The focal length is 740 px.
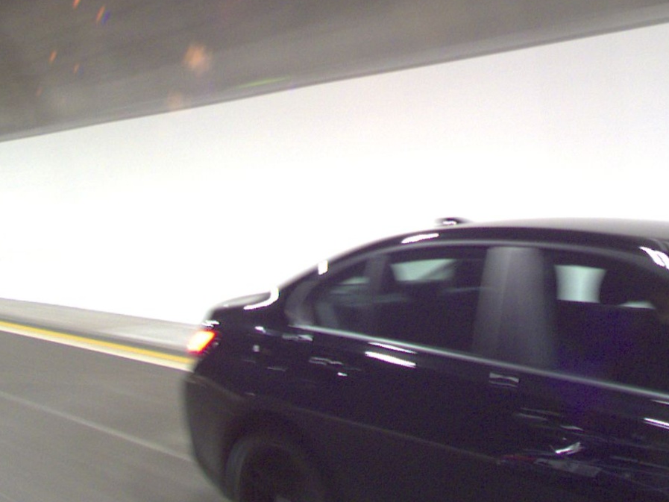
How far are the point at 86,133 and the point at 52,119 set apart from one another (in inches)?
39.1

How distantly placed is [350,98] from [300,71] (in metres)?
0.83

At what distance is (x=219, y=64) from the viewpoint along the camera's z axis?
381 inches

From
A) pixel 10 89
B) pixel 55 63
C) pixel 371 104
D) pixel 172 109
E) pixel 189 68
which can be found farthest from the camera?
pixel 10 89

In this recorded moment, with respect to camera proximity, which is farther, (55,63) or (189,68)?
(55,63)

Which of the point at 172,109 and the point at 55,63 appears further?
the point at 55,63

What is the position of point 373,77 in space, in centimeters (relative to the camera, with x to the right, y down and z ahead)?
(44, -187, 812)

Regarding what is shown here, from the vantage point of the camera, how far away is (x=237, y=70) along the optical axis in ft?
31.0

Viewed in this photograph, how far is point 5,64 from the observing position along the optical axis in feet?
43.2

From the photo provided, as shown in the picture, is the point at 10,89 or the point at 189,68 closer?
the point at 189,68

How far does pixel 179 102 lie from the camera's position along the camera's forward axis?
34.8 ft

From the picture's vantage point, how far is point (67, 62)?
39.3ft

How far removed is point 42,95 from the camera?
13.0 m

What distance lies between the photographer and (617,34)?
615 centimetres

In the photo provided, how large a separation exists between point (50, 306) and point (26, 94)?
12.0ft

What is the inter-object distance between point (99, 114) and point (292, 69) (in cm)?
466

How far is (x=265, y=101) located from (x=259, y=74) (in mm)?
345

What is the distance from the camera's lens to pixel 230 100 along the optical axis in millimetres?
9840

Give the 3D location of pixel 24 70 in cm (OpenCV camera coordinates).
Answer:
(-527, -302, 1294)

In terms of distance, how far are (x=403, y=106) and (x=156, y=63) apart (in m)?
4.28

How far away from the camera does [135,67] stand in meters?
10.9

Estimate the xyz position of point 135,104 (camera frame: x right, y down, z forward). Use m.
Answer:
(-2.98, -2.16, 11.36)

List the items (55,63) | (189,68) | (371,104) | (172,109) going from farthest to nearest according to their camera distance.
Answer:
(55,63), (172,109), (189,68), (371,104)
